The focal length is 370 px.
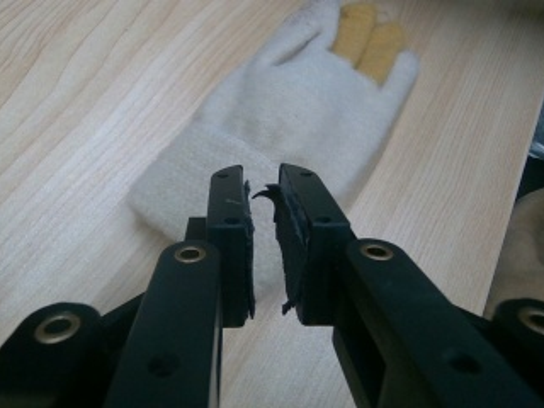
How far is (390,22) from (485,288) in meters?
0.18

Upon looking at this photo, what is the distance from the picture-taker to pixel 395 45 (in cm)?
24.9

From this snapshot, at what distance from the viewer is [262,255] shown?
15.5 cm

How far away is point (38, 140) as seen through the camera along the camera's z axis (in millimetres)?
164

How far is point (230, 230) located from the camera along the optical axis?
81 mm

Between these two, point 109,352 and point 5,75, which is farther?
point 5,75

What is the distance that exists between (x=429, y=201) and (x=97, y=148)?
17.0cm

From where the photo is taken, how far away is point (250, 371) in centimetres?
14.5

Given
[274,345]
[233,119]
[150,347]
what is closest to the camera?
[150,347]

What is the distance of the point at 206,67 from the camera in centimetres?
20.7

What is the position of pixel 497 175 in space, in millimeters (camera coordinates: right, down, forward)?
(126, -16, 220)

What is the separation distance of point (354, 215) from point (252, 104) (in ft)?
0.24

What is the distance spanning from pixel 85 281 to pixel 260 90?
0.377 ft

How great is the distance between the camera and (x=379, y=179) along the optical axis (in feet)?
0.66

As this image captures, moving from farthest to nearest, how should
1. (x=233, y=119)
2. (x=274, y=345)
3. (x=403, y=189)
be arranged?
(x=403, y=189)
(x=233, y=119)
(x=274, y=345)

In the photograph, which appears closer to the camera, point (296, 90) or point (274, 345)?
point (274, 345)

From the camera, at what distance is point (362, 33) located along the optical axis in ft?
0.78

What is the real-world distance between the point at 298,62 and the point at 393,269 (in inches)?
6.02

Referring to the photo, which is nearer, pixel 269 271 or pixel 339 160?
pixel 269 271

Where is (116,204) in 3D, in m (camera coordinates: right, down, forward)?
(-0.070, 0.000, 0.160)

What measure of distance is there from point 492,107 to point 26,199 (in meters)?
0.27

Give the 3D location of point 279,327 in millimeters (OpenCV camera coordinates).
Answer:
(3, 51, 155)

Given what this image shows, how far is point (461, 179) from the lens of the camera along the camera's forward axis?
213 mm
